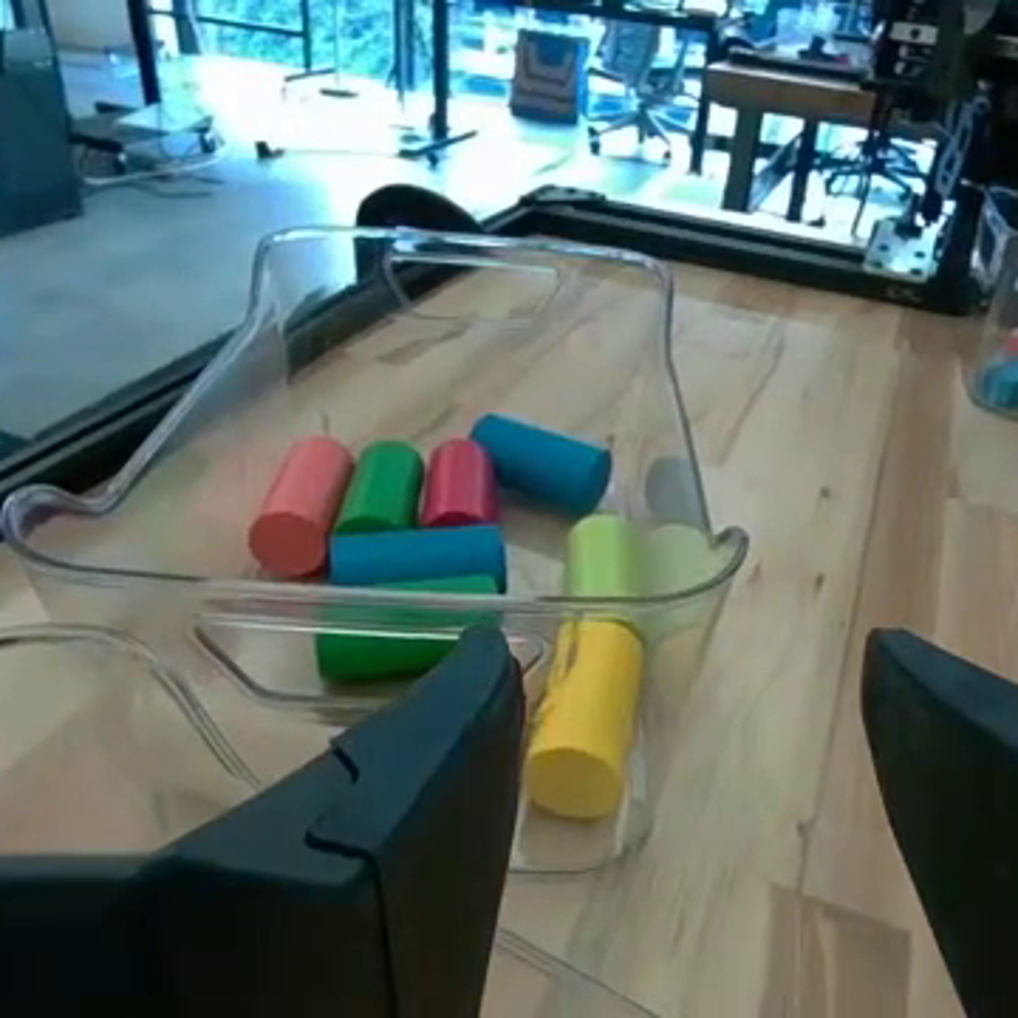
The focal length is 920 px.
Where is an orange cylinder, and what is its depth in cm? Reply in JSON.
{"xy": [289, 535], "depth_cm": 34.6}
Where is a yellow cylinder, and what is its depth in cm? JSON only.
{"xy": [578, 750], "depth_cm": 26.4}
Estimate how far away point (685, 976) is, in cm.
24.0
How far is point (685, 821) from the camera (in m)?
0.283
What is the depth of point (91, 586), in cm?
19.3
